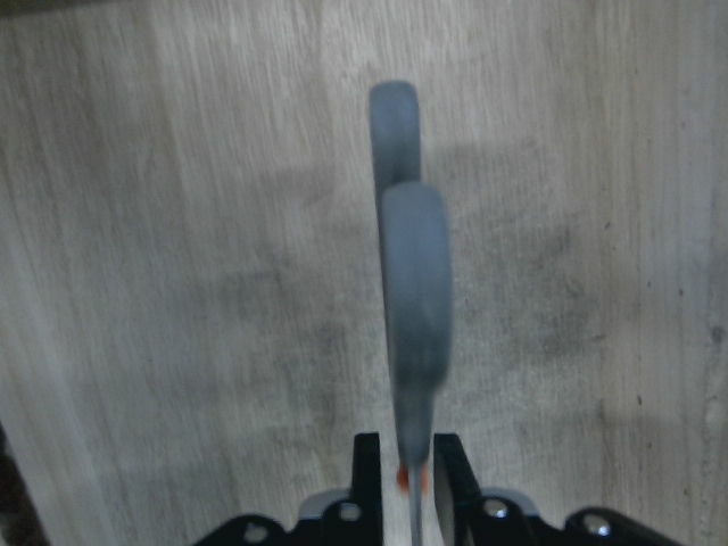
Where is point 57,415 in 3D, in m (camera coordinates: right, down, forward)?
(-0.112, 0.051, 0.191)

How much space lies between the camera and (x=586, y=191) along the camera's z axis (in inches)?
7.11

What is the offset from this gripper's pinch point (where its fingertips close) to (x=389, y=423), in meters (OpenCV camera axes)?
(-0.003, -0.002, 0.037)

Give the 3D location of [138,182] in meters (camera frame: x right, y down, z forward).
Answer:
(-0.074, -0.030, 0.172)

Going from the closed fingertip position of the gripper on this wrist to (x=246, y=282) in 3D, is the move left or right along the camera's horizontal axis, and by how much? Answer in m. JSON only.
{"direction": "left", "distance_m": 0.053}

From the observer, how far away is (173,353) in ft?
0.613

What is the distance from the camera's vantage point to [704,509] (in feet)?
0.591

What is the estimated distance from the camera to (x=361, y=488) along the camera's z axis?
125 mm

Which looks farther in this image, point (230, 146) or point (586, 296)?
point (586, 296)

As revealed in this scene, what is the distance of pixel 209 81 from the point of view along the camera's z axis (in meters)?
0.165

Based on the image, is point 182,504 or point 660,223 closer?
point 660,223

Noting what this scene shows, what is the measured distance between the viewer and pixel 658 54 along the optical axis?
165mm

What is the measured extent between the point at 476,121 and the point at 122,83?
112mm

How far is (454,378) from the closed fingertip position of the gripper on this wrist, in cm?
4.4

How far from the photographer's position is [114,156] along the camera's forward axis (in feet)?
0.555

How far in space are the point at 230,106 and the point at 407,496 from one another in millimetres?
156

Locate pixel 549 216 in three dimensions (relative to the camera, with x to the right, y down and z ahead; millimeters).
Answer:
(63, -20, 182)

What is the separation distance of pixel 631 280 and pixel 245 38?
0.155 meters

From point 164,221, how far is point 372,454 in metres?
0.101

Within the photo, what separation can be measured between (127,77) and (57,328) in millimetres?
88

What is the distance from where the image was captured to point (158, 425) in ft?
0.635

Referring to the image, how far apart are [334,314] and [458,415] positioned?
0.061 meters

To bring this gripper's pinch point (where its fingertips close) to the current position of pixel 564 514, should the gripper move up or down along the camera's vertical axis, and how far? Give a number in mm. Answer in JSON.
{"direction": "down", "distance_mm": 39}

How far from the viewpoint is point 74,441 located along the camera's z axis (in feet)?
0.636

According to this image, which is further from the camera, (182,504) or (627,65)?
(182,504)
